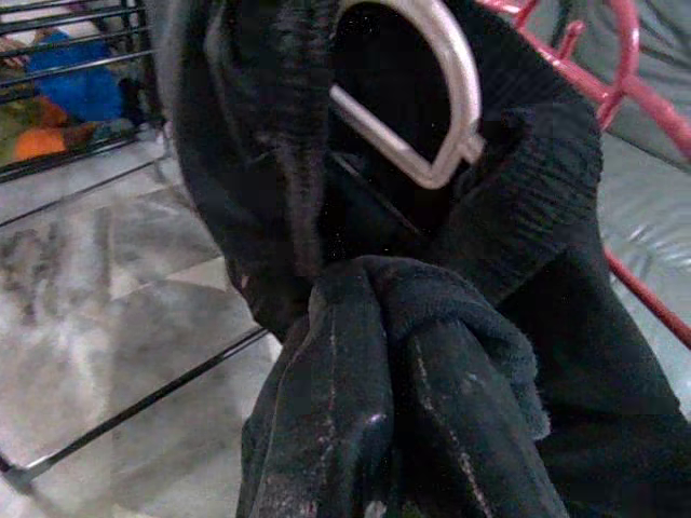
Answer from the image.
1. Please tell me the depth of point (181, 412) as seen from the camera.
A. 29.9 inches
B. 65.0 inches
A
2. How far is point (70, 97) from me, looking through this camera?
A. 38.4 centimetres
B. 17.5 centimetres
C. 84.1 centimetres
C
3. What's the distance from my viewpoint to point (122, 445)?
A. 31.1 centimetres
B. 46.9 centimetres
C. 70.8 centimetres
C
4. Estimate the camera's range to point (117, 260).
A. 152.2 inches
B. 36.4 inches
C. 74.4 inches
B
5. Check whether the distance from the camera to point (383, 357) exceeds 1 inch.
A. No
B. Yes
B
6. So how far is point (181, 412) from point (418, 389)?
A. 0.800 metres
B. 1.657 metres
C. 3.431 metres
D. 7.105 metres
A
